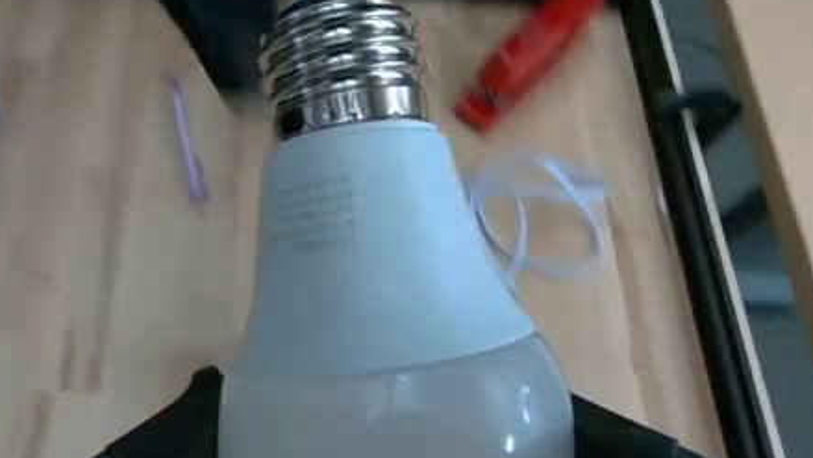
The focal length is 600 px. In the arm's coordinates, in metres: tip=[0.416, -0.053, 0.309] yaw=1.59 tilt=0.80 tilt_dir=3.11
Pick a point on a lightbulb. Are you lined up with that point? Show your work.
Lightbulb: pixel (400, 449)
Spot straight below the gripper: (376, 398)
Error right in the image ≈ -0.002 m
Error up in the image ≈ -0.015 m
Image right, in the arm's axes = (cos(yaw), sin(yaw)) = (cos(1.59), sin(1.59)) = (-0.019, 1.000)
Image up, in the arm's axes = (-sin(yaw), cos(yaw)) = (-1.000, -0.019)
Move = error right · image right + error up · image up = -0.002 · (-0.019, 1.000) + (-0.015) · (-1.000, -0.019) = (0.015, -0.002) m
Goal = tip + move = (0.416, -0.053) + (0.015, -0.002) = (0.431, -0.055) m
Length of the move = √(0.015² + (-0.002)²) = 0.015 m
Lined up (within 0.02 m)? 0.015 < 0.02, so yes
